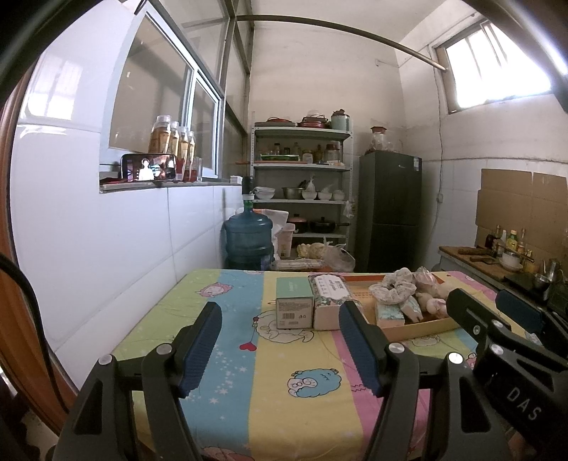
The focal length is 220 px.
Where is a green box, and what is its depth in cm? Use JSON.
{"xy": [294, 296], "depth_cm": 36.4}
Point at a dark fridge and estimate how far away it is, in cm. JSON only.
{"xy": [389, 176], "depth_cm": 184.3}
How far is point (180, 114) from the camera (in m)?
0.693
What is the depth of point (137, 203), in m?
0.384
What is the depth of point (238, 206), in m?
1.557
